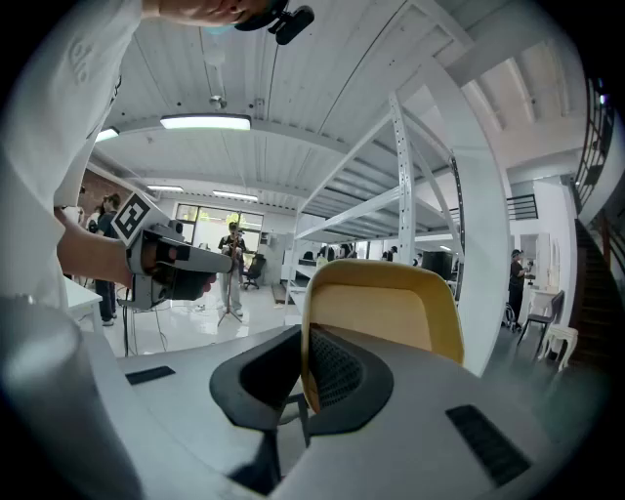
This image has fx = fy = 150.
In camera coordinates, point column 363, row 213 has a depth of sixty-nine centimetres.
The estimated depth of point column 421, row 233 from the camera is ninety-one centimetres.
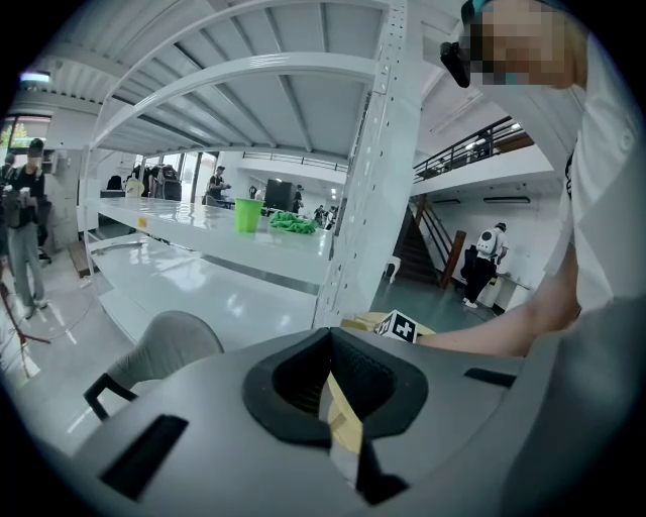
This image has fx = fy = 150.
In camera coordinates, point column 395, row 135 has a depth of fifty-seven centimetres.
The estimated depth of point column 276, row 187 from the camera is two hundred twenty-five centimetres.
